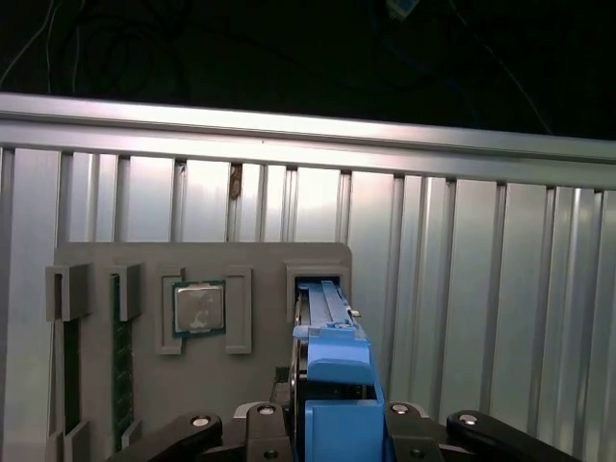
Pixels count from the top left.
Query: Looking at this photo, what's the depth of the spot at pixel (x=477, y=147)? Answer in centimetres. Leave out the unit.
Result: 28.3
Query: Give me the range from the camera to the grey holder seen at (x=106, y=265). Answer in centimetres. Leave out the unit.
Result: 25.7
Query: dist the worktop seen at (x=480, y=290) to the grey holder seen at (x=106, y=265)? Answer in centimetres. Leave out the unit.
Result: 27.1
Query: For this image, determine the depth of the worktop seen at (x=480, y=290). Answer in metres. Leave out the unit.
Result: 0.288
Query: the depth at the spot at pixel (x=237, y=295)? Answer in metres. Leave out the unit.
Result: 0.260
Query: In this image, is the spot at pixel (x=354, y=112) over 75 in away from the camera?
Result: no
